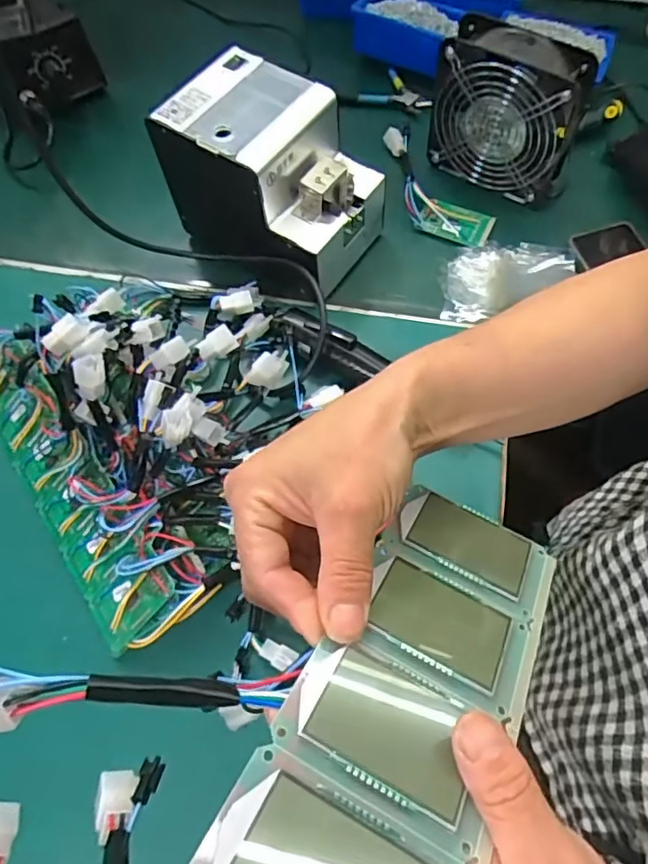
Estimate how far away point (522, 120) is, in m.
0.562
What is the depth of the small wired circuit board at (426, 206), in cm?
64.4
